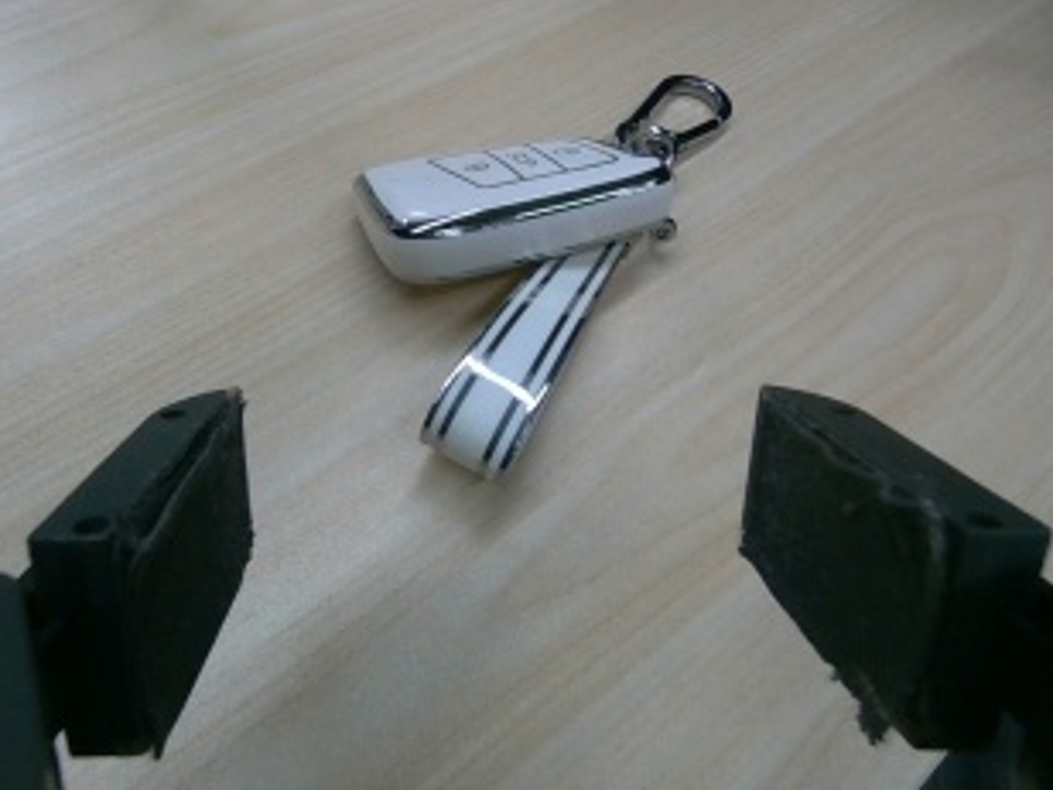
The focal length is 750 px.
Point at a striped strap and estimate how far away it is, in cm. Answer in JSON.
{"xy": [483, 412], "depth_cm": 13.4}
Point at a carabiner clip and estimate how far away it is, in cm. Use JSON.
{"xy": [654, 138], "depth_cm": 19.4}
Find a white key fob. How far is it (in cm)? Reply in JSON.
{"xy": [473, 213], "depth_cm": 15.1}
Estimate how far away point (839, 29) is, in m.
0.24
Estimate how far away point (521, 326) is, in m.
0.15
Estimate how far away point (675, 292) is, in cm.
17.6
